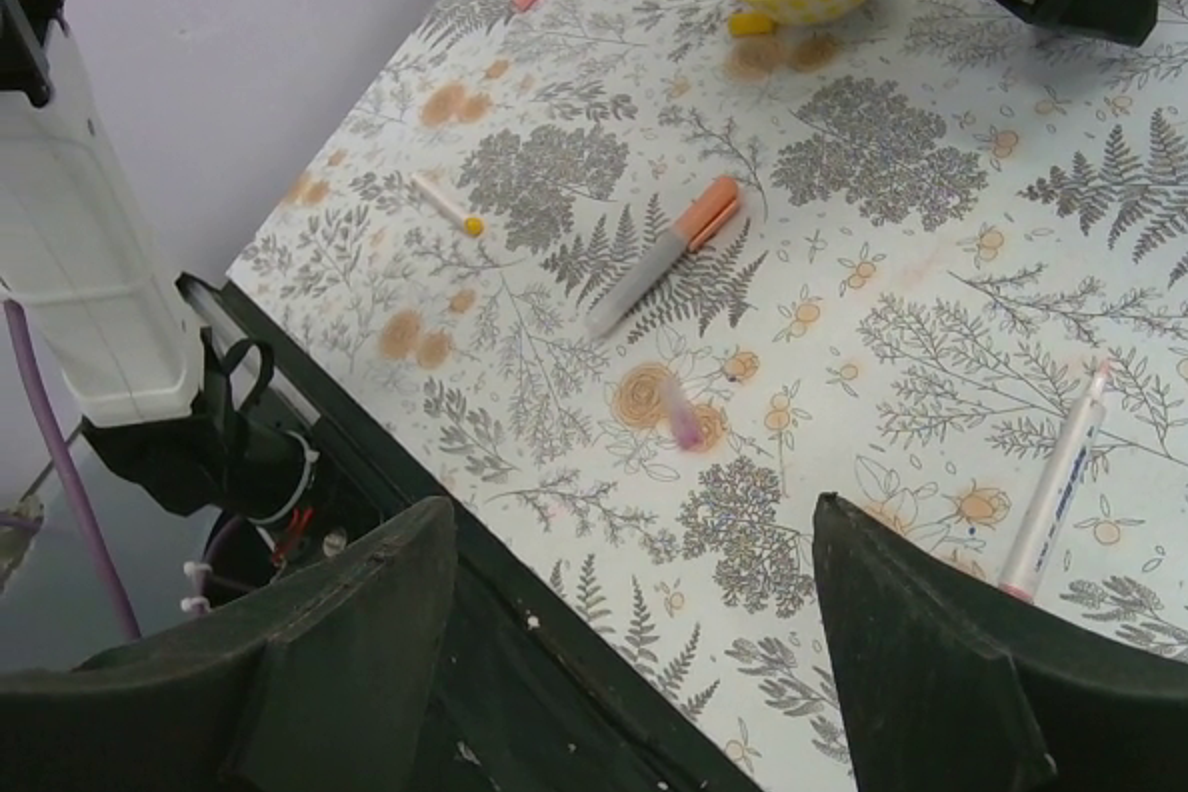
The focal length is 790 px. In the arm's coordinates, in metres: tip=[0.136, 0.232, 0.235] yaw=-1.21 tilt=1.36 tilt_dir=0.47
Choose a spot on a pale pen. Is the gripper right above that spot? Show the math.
Pale pen: pixel (1057, 475)
Going straight down, the gripper lands at: (886, 674)
Gap right in the image: about 0.080 m
Gap up in the image: about 0.071 m
Image right, in the arm's axes = (cos(yaw), sin(yaw)) = (cos(-1.21), sin(-1.21)) = (0.353, -0.936)
Image up, in the arm's axes = (-sin(yaw), cos(yaw)) = (0.936, 0.353)
Move = gap right * image right + gap up * image up = 0.080 * (0.353, -0.936) + 0.071 * (0.936, 0.353) = (0.095, -0.050) m
New position = tip + move = (0.136, 0.232) + (0.095, -0.050) = (0.231, 0.182) m
Distance to move = sqrt(0.095^2 + (-0.050)^2) = 0.107 m
Lined up (within 0.02 m)? 0.107 >= 0.02, so no
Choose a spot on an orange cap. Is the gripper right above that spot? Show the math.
Orange cap: pixel (709, 213)
Going straight down, the gripper lands at: (886, 674)
Gap right in the image: about -0.059 m
Gap up in the image: about 0.251 m
Image right, in the arm's axes = (cos(yaw), sin(yaw)) = (cos(-1.21), sin(-1.21)) = (0.353, -0.936)
Image up, in the arm's axes = (-sin(yaw), cos(yaw)) = (0.936, 0.353)
Move = gap right * image right + gap up * image up = -0.059 * (0.353, -0.936) + 0.251 * (0.936, 0.353) = (0.214, 0.144) m
New position = tip + move = (0.136, 0.232) + (0.214, 0.144) = (0.350, 0.376) m
Distance to move = sqrt(0.214^2 + 0.144^2) = 0.258 m
Lined up (within 0.02 m)? 0.258 >= 0.02, so no
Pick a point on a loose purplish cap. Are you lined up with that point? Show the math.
Loose purplish cap: pixel (685, 413)
Going straight down, the gripper lands at: (886, 674)
Gap right in the image: about -0.086 m
Gap up in the image: about 0.139 m
Image right, in the arm's axes = (cos(yaw), sin(yaw)) = (cos(-1.21), sin(-1.21)) = (0.353, -0.936)
Image up, in the arm's axes = (-sin(yaw), cos(yaw)) = (0.936, 0.353)
Move = gap right * image right + gap up * image up = -0.086 * (0.353, -0.936) + 0.139 * (0.936, 0.353) = (0.100, 0.130) m
New position = tip + move = (0.136, 0.232) + (0.100, 0.130) = (0.236, 0.362) m
Distance to move = sqrt(0.100^2 + 0.130^2) = 0.164 m
Lined up (within 0.02 m)? 0.164 >= 0.02, so no
